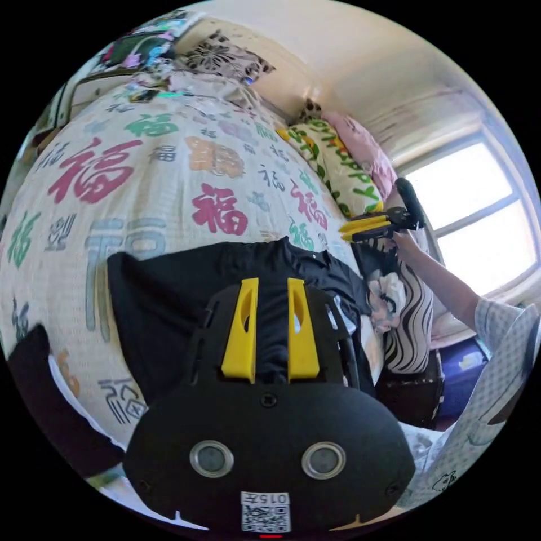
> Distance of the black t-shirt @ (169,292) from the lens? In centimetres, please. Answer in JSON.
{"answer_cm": 20.6}
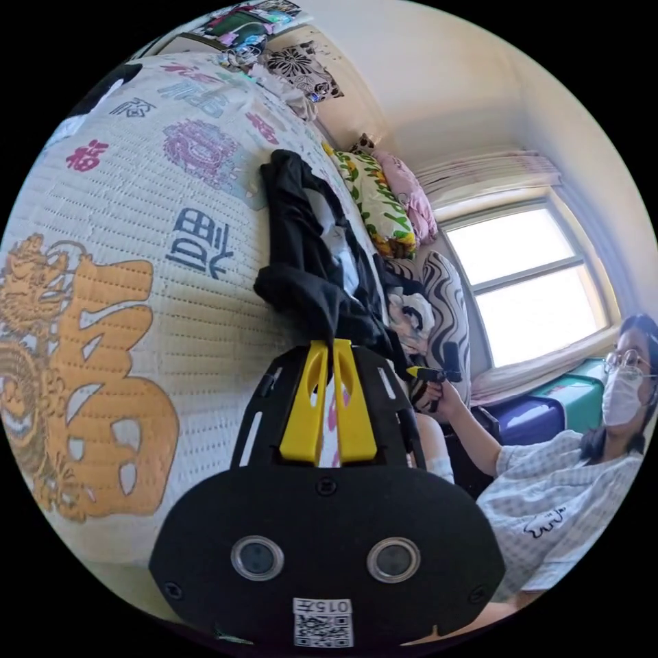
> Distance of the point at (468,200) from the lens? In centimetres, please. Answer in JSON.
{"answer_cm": 131.6}
